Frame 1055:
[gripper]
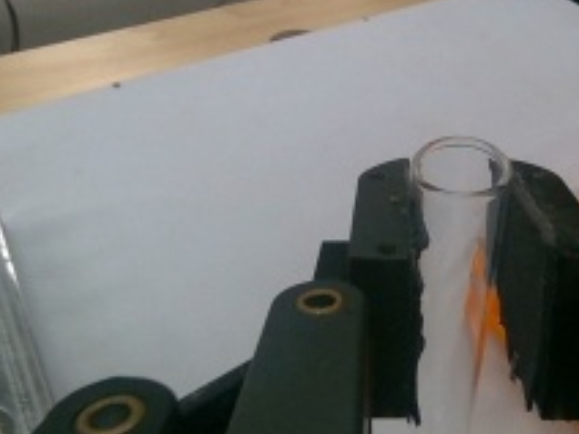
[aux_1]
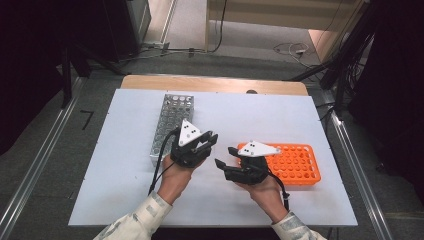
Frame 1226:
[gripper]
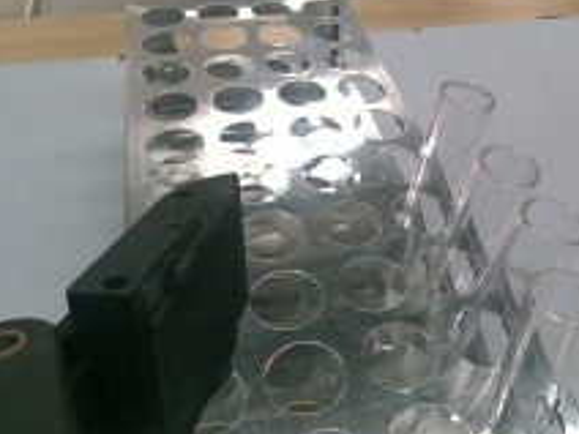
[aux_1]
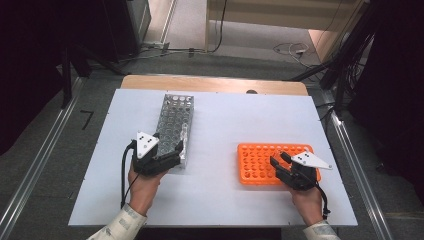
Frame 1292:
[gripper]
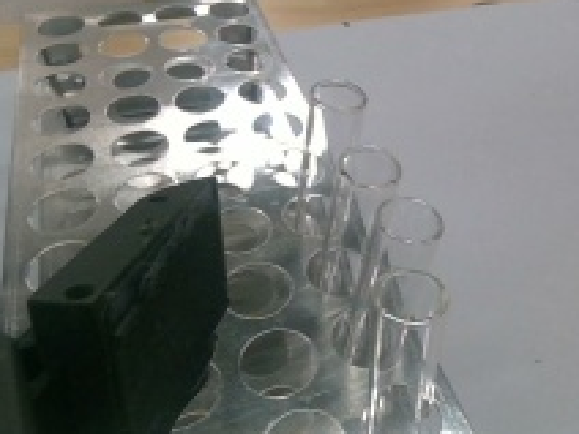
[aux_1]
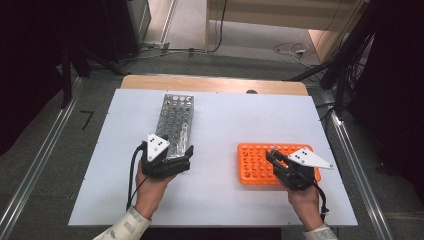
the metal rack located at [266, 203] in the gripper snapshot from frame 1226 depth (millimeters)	185
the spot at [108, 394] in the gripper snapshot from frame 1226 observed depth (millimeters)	71
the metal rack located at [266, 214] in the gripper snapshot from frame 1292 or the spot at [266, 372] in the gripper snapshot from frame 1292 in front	spot at [266, 372] in the gripper snapshot from frame 1292
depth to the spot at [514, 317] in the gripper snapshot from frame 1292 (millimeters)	242
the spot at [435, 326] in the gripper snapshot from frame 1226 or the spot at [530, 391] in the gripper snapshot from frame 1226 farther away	spot at [435, 326] in the gripper snapshot from frame 1226
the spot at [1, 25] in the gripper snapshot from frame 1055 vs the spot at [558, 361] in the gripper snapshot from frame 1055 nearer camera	spot at [558, 361] in the gripper snapshot from frame 1055
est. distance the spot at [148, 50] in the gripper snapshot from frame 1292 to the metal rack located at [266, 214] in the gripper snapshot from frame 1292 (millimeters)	110
